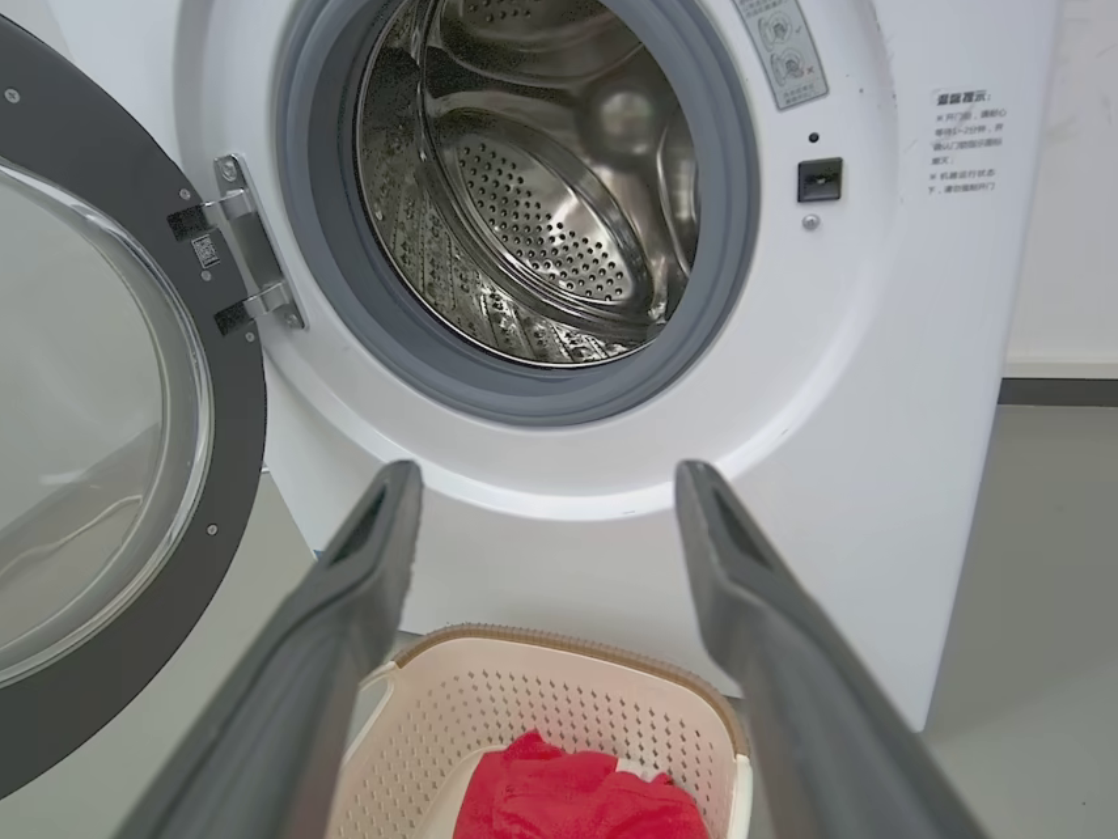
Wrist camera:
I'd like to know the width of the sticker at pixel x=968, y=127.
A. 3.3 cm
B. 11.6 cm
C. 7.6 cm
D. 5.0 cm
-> A
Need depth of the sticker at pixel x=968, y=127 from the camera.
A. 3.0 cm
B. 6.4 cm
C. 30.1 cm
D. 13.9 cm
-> C
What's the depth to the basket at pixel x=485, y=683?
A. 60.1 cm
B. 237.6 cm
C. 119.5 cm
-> A
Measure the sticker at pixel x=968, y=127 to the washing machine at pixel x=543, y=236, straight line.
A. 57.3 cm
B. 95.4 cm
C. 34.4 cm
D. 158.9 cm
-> A
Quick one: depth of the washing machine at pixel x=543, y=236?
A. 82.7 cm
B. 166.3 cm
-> A
